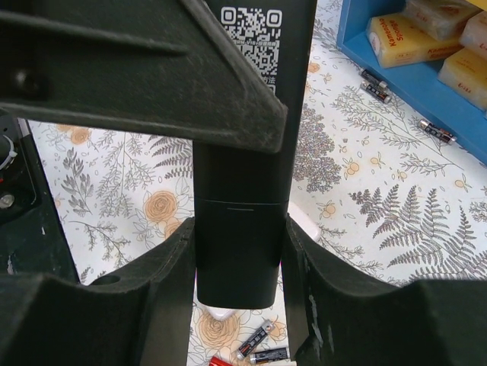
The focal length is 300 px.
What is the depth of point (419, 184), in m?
0.320
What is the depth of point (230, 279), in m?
0.139
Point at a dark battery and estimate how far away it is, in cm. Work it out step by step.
Location: (383, 97)
Endpoints: (362, 83), (389, 101)
Size in the image = √((389 - 362)² + (101 - 83)²) = 32 px
Physical size ≈ 4.1 cm
Depth = focal length × physical size / size in the image = 300 × 4.1 / 32 = 38.4 cm
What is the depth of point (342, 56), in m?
0.417
